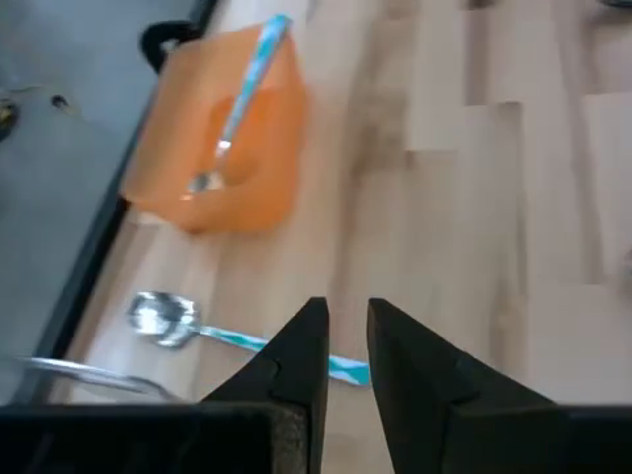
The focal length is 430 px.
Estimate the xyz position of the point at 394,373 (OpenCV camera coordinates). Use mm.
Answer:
(15, 26, 81)

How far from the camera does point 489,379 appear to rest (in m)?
0.065

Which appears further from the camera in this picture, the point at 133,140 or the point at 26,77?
the point at 26,77

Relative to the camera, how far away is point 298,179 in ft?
1.236

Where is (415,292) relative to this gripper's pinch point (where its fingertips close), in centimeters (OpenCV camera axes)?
(6.0, 1.8, 18.5)

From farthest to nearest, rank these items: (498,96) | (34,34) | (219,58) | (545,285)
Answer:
(34,34) → (219,58) → (498,96) → (545,285)

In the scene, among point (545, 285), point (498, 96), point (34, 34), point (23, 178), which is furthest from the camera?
point (34, 34)

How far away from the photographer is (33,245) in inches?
70.42

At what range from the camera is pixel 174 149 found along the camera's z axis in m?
0.399

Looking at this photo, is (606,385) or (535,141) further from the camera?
(535,141)

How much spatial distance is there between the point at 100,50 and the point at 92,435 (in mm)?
2895

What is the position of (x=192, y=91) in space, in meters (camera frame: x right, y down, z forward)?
(-0.128, -0.151, 0.440)

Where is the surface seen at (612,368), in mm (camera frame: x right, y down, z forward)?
(166, 73, 238)

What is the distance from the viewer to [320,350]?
7.6 cm

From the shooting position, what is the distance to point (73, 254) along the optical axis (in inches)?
66.31

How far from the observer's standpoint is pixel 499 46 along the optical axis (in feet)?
1.229

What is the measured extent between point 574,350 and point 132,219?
15.15 inches

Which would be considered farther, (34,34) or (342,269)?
(34,34)

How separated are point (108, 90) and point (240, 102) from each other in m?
2.179

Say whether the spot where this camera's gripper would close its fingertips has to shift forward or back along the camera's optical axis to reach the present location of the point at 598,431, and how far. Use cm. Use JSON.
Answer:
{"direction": "back", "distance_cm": 7.4}

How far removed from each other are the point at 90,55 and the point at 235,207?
264.0 cm

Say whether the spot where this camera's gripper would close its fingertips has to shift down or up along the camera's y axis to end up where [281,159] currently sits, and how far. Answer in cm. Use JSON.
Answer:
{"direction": "up", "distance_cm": 8.2}

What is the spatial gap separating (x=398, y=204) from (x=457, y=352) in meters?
0.263

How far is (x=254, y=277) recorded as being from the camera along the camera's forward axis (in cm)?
34.3

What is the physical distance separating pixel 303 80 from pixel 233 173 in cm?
12.2

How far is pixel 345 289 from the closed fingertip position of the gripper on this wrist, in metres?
0.204

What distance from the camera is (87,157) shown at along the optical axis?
1967 mm
